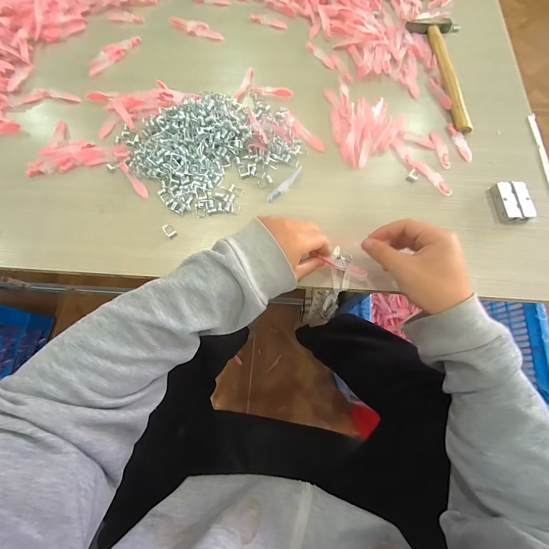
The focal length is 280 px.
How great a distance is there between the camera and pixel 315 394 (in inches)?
41.78

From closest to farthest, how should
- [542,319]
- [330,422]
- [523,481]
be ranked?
[523,481] → [542,319] → [330,422]

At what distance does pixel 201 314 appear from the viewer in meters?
0.30

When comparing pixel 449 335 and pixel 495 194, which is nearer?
pixel 449 335

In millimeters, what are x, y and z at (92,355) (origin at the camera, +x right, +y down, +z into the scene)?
(-177, 78, 270)

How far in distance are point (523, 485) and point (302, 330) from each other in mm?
536

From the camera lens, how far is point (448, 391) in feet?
1.08

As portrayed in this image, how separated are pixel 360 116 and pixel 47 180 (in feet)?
1.76

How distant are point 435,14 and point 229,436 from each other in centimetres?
94.1

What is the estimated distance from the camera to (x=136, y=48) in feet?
1.87

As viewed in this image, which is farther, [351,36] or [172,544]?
[351,36]

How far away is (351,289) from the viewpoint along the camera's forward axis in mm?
401

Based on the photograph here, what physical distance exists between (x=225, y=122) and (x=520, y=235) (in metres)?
0.49

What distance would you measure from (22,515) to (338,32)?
81.8 centimetres

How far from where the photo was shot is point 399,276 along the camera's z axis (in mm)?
315

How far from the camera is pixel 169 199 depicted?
43.6 centimetres

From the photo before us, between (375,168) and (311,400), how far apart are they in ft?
2.90

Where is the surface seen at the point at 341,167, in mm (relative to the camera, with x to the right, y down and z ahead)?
(110, -177, 459)

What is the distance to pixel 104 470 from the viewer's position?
0.932ft

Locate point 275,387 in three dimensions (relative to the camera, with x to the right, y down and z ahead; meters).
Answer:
(0.004, 0.435, 1.069)

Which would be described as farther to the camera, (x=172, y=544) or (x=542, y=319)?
(x=542, y=319)

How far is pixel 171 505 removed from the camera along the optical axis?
31.6cm

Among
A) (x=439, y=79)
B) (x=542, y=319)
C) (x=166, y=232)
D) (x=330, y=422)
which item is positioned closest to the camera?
(x=166, y=232)
